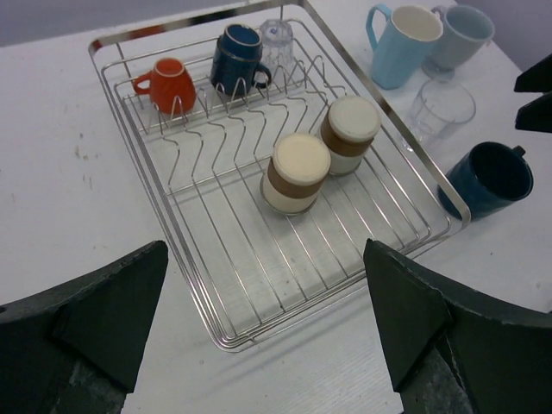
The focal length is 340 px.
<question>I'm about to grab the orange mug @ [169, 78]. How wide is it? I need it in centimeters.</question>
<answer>I'd put it at 6.4 centimeters.</answer>
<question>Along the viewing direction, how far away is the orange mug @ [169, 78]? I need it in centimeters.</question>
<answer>42.6 centimeters or so.</answer>
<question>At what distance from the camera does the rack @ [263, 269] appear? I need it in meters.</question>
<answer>I'd say 0.423 meters.</answer>
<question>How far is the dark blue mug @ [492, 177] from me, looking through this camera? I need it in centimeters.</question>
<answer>Estimated at 49.0 centimeters.</answer>
